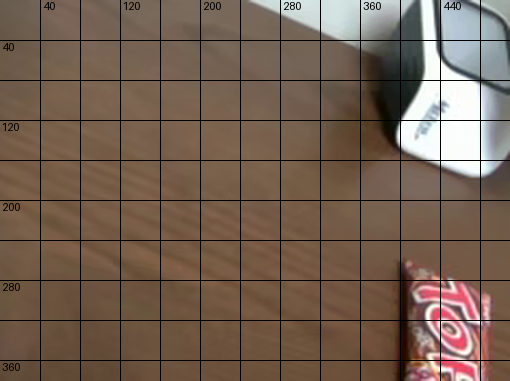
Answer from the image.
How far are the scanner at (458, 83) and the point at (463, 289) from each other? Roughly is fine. 16 centimeters
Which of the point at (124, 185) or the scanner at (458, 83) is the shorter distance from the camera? the point at (124, 185)
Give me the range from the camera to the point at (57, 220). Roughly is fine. 31 centimeters
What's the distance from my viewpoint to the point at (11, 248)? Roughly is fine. 29 centimeters
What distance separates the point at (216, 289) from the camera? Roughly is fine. 33 centimeters
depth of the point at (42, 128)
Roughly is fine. 35 centimeters
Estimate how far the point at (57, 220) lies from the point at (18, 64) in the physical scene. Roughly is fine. 11 centimeters
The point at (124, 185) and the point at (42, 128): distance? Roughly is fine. 5 centimeters
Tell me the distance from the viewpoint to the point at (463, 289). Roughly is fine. 40 centimeters
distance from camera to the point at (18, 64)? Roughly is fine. 38 centimeters
